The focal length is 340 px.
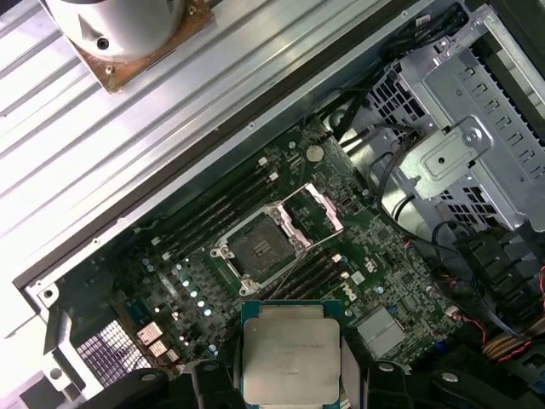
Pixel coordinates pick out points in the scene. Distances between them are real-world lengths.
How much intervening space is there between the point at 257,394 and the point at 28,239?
0.39 meters

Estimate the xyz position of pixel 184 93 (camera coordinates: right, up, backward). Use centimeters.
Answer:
(-10.5, 13.9, -41.0)

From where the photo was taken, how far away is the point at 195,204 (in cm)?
38.7

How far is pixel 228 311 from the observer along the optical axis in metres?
0.39

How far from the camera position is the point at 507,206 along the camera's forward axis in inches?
12.39

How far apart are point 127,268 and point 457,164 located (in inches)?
14.30

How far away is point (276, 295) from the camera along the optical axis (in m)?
0.39

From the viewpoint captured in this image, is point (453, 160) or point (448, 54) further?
point (453, 160)

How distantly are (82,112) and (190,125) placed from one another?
0.13 m

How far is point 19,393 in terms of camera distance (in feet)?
1.20

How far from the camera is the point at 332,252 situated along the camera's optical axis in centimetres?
38.3

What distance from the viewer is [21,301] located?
0.773ft

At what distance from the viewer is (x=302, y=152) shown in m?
0.39

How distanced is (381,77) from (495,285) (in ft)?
0.77

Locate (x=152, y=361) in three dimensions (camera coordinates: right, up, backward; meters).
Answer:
(-0.125, -0.162, -0.354)

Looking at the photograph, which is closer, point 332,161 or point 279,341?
point 279,341

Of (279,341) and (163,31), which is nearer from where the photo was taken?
(279,341)

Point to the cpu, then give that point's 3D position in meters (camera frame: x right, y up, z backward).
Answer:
(291, 354), at (0.009, -0.064, -0.147)
